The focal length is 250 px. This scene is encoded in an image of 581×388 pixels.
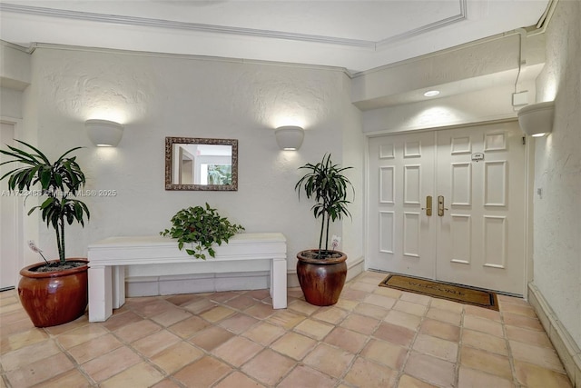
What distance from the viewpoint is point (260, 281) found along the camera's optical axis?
302 centimetres

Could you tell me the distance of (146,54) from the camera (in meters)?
2.77

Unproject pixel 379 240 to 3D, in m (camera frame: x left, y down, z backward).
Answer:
(-1.24, 0.65, -3.58)

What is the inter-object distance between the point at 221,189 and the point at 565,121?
2.96m

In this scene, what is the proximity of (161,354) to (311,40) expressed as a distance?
3.00m

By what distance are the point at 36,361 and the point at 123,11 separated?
2744 millimetres

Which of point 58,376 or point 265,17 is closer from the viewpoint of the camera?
point 58,376

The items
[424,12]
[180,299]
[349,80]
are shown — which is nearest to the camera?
[424,12]

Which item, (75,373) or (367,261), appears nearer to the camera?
(75,373)

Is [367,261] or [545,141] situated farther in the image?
[367,261]

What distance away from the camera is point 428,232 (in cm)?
325

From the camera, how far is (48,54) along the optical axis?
2.62 metres

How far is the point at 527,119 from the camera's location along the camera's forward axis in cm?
208

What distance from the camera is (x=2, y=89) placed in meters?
2.78

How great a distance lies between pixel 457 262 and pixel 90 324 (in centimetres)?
384

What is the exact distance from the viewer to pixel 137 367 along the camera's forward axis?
167 centimetres

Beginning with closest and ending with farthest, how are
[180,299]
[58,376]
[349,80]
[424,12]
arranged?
1. [58,376]
2. [424,12]
3. [180,299]
4. [349,80]

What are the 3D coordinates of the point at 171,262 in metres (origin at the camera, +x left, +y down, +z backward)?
(1.10, 0.63, -2.35)

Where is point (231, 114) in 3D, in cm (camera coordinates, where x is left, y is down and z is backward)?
(67, -91, -293)

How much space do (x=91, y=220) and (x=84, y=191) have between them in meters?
0.31

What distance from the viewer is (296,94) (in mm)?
3039

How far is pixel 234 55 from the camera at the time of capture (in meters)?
2.86

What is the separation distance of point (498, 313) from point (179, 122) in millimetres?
3765
